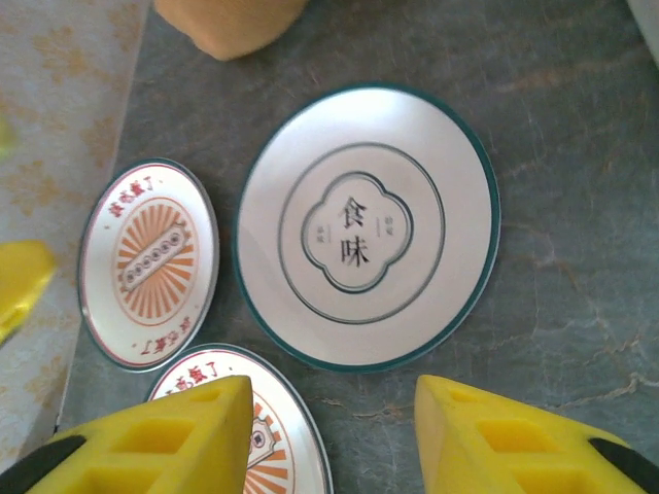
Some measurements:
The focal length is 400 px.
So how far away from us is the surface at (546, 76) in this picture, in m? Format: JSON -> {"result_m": 0.222}
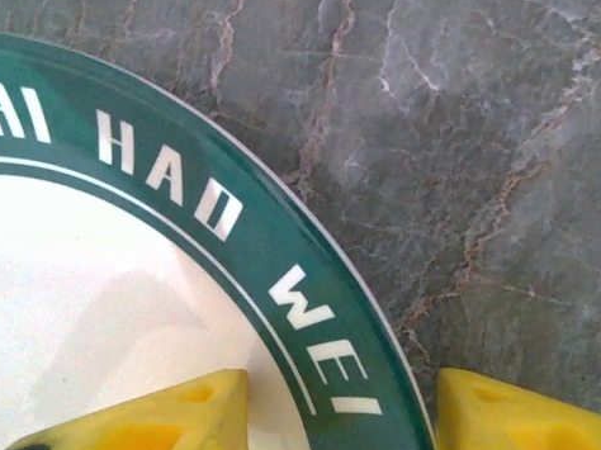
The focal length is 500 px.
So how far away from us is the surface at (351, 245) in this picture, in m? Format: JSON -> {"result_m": 0.093}
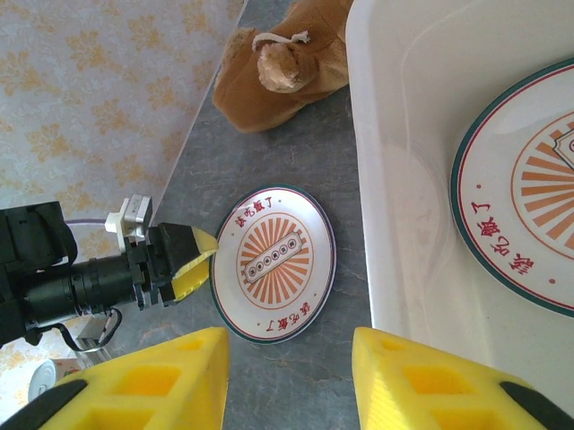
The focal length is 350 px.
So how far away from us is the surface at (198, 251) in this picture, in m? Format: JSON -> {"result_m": 0.361}
